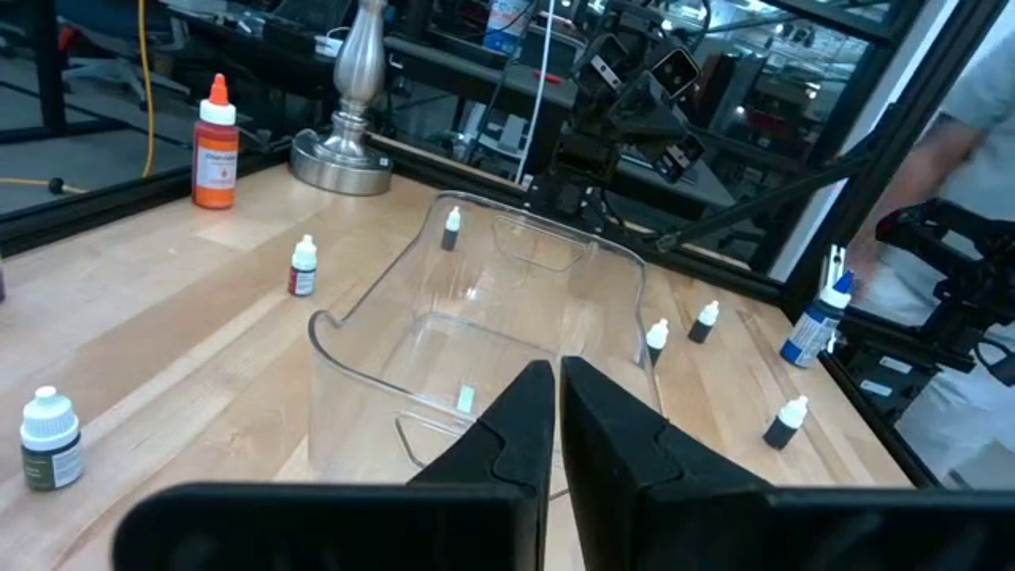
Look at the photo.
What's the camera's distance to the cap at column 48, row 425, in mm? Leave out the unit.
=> 210
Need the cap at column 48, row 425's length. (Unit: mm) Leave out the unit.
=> 26
